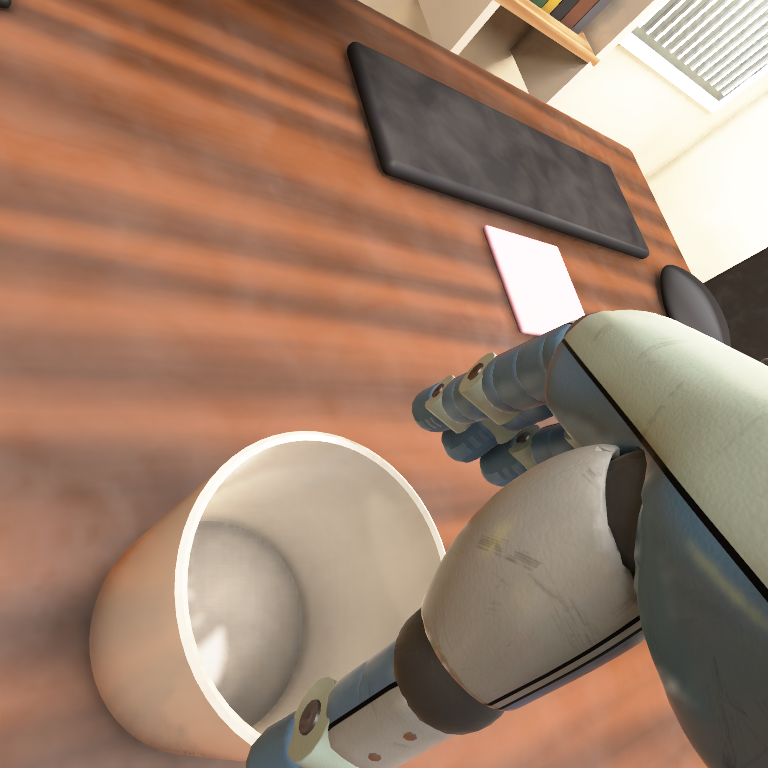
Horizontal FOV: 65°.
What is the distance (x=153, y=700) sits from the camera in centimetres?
16.5

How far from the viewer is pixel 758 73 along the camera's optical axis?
95.51 inches

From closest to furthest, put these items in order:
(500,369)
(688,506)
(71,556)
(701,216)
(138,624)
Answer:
(688,506) → (500,369) → (138,624) → (71,556) → (701,216)

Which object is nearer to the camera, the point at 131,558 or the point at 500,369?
the point at 500,369

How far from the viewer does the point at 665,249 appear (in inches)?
29.31

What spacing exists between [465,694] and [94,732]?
17.5 centimetres

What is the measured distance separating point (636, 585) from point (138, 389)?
236mm

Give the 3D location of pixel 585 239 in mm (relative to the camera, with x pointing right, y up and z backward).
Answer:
(200, 144, -600)

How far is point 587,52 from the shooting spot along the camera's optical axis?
5.765ft

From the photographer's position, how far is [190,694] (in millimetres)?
144

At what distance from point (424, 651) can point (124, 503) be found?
186mm

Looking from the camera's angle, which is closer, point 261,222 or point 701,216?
point 261,222

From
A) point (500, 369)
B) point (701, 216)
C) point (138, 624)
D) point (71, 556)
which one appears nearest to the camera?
point (500, 369)

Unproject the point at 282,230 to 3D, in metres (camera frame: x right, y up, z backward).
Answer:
(-0.060, 0.090, -0.356)

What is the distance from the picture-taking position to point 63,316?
25.5 cm

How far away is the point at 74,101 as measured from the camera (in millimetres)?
306

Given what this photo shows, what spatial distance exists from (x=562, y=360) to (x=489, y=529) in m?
0.039

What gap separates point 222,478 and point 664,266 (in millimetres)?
653

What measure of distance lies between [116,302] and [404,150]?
0.857 ft

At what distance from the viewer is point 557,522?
0.074 meters

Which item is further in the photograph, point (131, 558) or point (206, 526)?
point (206, 526)

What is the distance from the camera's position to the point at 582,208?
0.606 meters

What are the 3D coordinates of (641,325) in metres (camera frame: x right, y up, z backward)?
(0.042, 0.009, -0.098)
